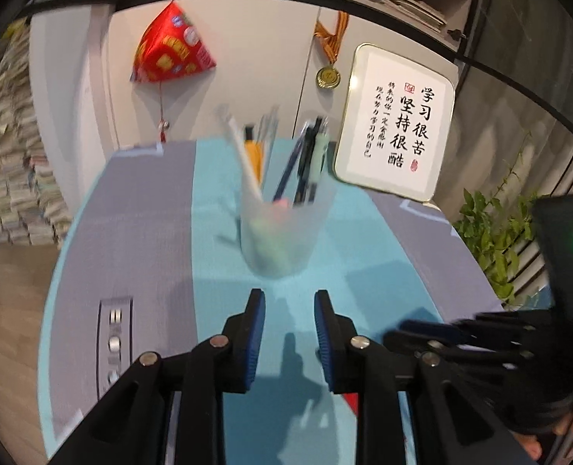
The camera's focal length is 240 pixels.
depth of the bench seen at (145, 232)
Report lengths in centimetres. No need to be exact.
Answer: Somewhere near 23 cm.
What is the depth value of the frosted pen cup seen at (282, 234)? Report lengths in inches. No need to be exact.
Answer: The frosted pen cup seen at (282, 234) sits about 7 in away.
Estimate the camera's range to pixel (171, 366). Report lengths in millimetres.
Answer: Its depth is about 64 mm.
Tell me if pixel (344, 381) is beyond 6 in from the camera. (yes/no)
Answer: no
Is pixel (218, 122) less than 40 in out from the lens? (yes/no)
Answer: yes
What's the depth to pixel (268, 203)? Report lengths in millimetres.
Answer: Roughly 158 mm from the viewpoint.
